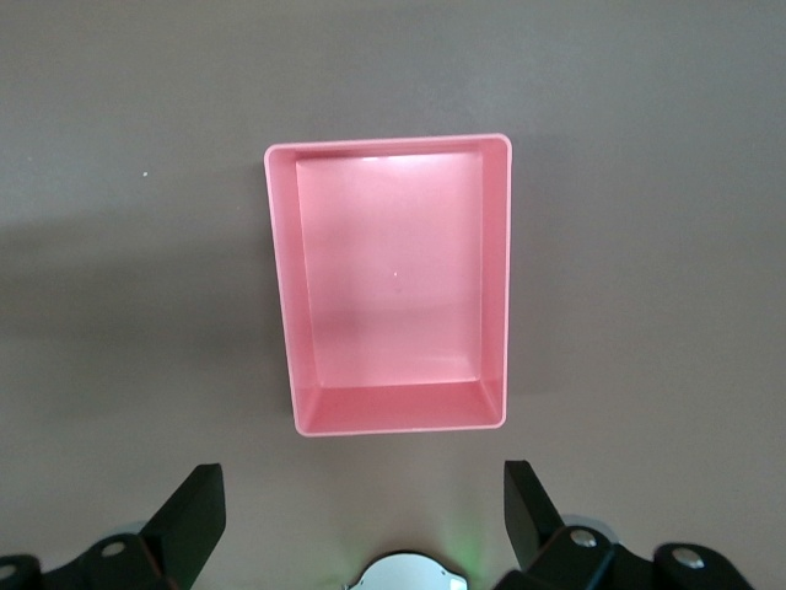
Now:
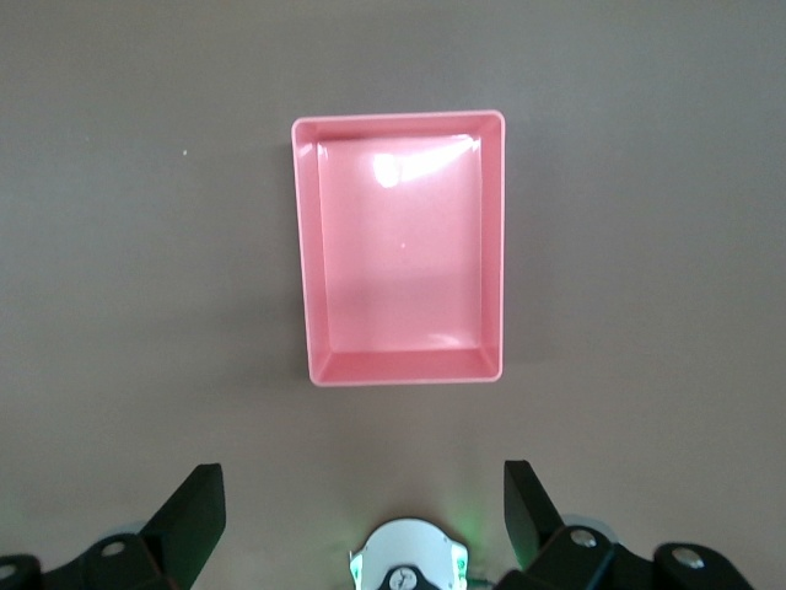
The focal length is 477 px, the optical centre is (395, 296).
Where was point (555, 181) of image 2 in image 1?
[565, 202]
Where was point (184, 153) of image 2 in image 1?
[145, 174]
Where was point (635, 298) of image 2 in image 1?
[648, 326]
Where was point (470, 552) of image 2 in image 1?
[470, 583]
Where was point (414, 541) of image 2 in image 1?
[411, 574]
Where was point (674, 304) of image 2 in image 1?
[690, 332]
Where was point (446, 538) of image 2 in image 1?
[444, 571]
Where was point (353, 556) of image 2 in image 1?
[348, 588]
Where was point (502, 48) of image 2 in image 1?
[507, 51]
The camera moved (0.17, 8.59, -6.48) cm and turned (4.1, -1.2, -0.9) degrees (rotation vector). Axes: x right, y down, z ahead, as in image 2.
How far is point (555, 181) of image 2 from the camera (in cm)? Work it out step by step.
Match in image 1: (565, 202)
Lens distortion: small
Corrected for the turn = (565, 202) rotated by (-4.1, 1.2, 0.9) degrees = (576, 239)
Parallax in y = 239 - 181 = 58 px
Pixels from centre = 239 - 296 = -57 px
Depth = (focal length * move down - pixels from centre * move ahead) / parallax = (477 * 8.59 - (-57) * (-6.48)) / 58 = (4097.43 - 369.36) / 58 = 3728.07 / 58 = 64.3 cm
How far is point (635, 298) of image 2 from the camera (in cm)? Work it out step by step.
Match in image 1: (648, 326)
Lens distortion: small
Corrected for the turn = (648, 326) rotated by (-4.1, 1.2, 0.9) degrees = (662, 365)
Parallax in y = 365 - 298 = 67 px
Pixels from centre = 365 - 296 = 69 px
Depth = (focal length * move down - pixels from centre * move ahead) / parallax = (477 * 8.59 - 69 * (-6.48)) / 67 = (4097.43 - (-447.12)) / 67 = 4544.55 / 67 = 67.8 cm
